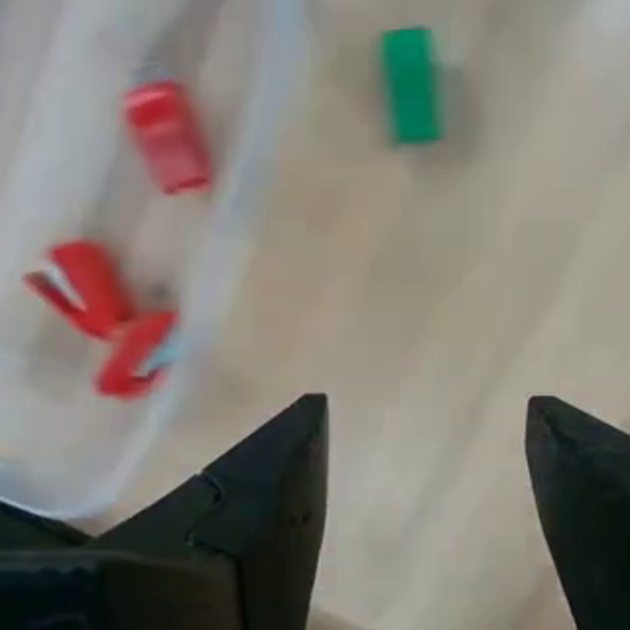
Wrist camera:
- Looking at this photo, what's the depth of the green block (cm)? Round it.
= 22
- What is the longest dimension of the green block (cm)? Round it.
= 4
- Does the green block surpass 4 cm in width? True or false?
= false
